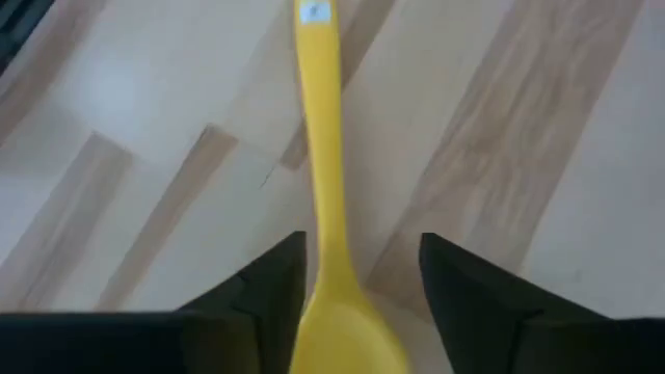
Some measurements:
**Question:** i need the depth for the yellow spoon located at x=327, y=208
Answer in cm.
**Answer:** Approximately 11.7 centimetres.

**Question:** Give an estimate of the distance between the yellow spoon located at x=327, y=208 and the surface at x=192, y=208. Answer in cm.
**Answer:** Approximately 5.6 centimetres.

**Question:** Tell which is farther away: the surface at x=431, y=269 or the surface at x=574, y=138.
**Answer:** The surface at x=574, y=138.

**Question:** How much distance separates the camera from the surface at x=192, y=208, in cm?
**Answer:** Approximately 13.3 centimetres.

